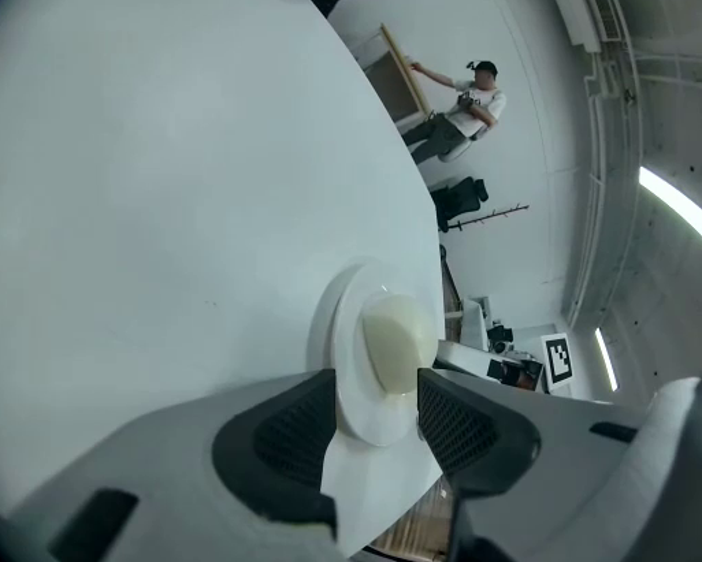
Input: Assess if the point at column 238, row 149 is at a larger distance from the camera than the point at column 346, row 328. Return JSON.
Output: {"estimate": false}
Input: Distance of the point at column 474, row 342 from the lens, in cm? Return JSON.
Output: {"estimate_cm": 119.0}
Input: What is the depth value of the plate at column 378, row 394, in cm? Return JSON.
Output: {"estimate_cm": 15.4}
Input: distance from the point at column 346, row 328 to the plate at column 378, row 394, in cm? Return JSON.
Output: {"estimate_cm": 6.5}
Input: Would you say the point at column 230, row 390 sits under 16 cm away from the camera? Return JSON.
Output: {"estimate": true}
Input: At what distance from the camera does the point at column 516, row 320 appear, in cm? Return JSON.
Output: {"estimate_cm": 425.6}
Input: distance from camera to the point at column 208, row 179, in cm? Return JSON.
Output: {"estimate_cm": 8.5}
